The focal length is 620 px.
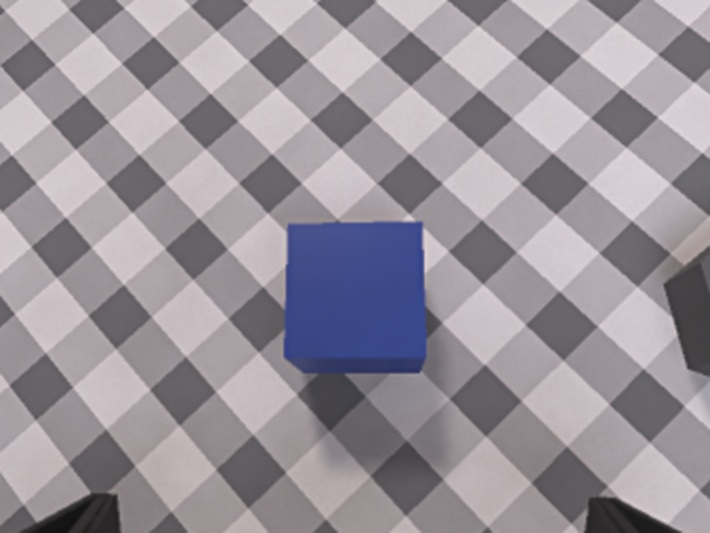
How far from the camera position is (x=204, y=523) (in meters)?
0.153

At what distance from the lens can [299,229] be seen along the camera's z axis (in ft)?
0.461

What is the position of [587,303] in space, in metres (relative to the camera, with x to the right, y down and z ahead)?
(0.060, 0.010, 0.163)

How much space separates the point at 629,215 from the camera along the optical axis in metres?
0.169

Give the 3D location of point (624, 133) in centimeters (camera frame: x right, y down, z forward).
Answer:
(7.4, -3.7, 17.5)

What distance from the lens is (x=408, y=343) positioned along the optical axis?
0.132 metres

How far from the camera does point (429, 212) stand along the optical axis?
0.565 feet

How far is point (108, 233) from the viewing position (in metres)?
0.176

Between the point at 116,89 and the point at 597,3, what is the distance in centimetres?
14.5

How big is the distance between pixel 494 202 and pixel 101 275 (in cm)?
11.1

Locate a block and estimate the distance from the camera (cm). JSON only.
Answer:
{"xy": [356, 296], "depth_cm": 13.6}

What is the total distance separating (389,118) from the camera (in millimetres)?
181

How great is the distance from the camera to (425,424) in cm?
15.7
